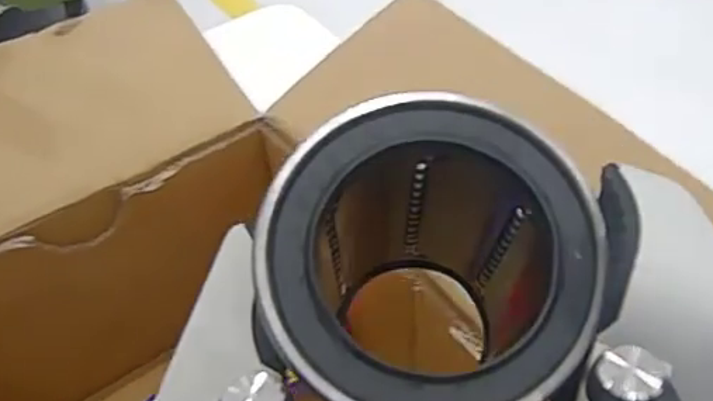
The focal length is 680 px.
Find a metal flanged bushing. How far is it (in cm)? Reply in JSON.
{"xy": [447, 189], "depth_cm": 11.7}
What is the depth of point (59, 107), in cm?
37.7
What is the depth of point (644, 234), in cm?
10.0
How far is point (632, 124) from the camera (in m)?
1.628
